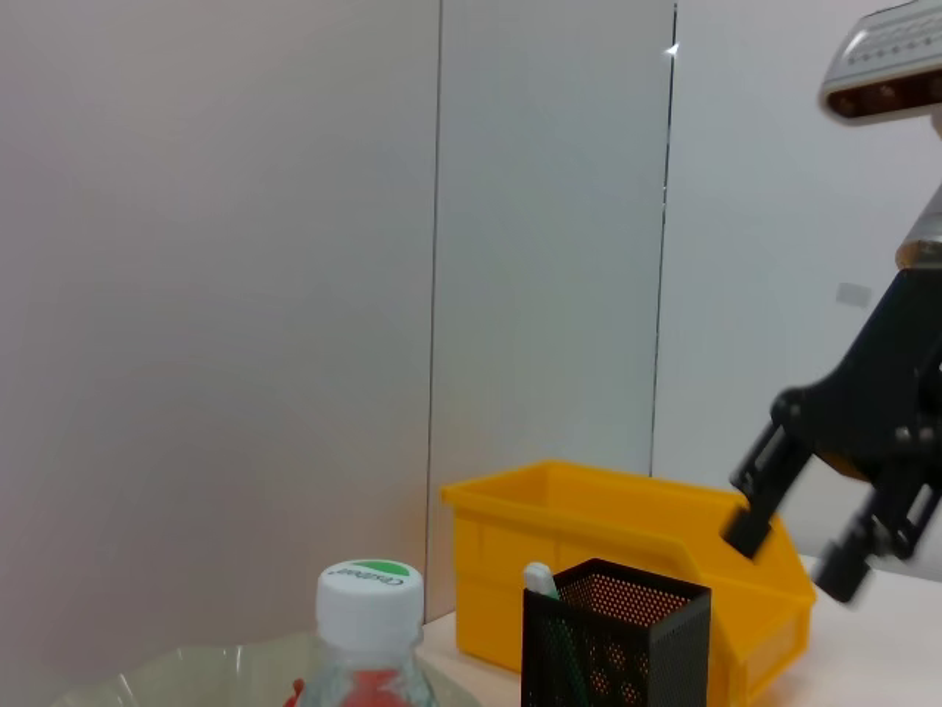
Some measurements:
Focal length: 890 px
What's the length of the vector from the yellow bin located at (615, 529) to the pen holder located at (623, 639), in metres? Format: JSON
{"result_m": 0.118}

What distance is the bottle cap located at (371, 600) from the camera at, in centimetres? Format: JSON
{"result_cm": 25.1}

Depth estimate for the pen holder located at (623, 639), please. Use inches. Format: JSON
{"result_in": 16.6}

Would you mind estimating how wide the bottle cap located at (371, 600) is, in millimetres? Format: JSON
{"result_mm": 30}

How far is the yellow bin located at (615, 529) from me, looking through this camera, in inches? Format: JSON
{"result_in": 21.0}

